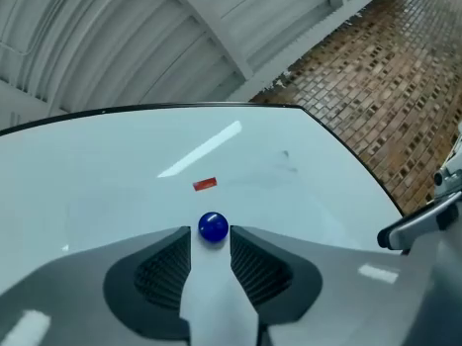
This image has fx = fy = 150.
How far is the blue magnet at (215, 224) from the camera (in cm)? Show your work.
Actual size ~ 2.8 cm
Opposite edges: (202, 238), (224, 216)
Size in the image = sqrt((224 - 202)**2 + (238 - 216)**2) = 31 px
Distance = focal length * actual size / size in the image = 150 * 2.8 / 31 = 13.5 cm
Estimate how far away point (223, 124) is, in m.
0.256
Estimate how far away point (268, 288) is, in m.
0.062
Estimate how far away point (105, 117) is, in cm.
21.0
